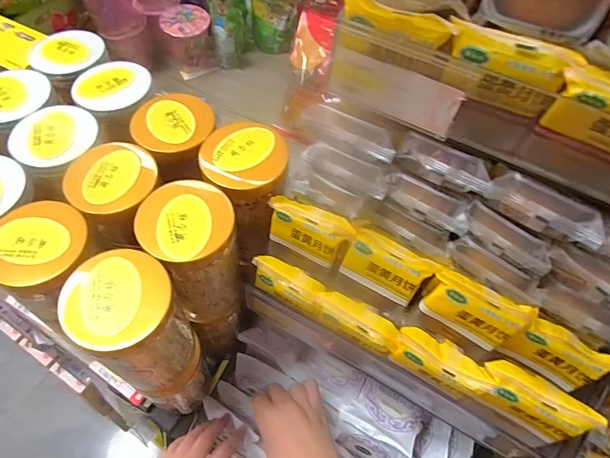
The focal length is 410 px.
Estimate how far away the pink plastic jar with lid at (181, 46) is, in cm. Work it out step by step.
Endpoints: (184, 4), (184, 78)
True size ≈ 15.1 cm
Size in the image = 78 − 4 = 74 px
Depth = focal length × true size ÷ size in the image = 410 × 15.1 ÷ 74 = 83.7 cm
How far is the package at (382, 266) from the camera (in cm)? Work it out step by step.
Endpoints: (354, 234), (432, 276)
True size ≈ 7.7 cm
Size in the image = √((432 − 354)² + (276 − 234)²) = 89 px
Depth = focal length × true size ÷ size in the image = 410 × 7.7 ÷ 89 = 35.5 cm
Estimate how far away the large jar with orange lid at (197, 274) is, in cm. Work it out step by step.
Endpoints: (142, 201), (234, 346)
True size ≈ 18.7 cm
Size in the image = √((234 − 142)² + (346 − 201)²) = 172 px
Depth = focal length × true size ÷ size in the image = 410 × 18.7 ÷ 172 = 44.6 cm
